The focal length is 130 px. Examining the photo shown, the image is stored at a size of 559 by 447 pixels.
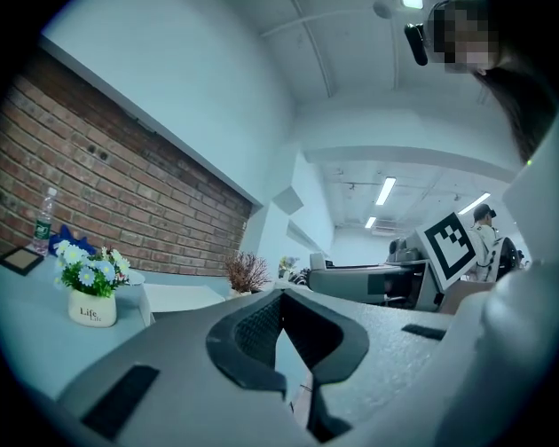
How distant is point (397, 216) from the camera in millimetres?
3805

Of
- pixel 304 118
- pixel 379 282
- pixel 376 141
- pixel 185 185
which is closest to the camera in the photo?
pixel 379 282

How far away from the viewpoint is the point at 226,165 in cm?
78.6

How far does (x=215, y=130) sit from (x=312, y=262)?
890 millimetres

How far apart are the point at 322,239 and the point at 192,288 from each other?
342.1 cm

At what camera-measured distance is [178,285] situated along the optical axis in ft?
1.804

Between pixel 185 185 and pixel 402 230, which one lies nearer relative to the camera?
pixel 185 185

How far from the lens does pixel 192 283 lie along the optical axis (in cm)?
64.5

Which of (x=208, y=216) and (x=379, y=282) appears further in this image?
(x=208, y=216)

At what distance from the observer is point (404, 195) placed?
8.994ft

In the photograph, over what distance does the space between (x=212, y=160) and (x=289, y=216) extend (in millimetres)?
1017

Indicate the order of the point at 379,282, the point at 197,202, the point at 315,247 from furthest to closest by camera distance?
the point at 315,247
the point at 197,202
the point at 379,282

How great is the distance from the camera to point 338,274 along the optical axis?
12.4cm

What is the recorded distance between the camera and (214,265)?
91.3 cm

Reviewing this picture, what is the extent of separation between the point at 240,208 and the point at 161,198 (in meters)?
0.611

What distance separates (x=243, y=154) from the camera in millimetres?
899

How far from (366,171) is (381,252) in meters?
3.419

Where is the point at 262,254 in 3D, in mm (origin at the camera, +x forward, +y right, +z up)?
(1109, -146, -258)

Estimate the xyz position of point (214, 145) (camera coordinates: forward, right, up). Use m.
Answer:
(0.681, -0.382, 0.457)

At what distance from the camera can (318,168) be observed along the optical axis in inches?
108.92

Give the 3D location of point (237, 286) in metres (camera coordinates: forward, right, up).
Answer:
(0.524, -0.178, -0.269)

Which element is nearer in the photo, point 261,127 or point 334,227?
point 261,127

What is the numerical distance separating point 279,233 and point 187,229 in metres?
0.838
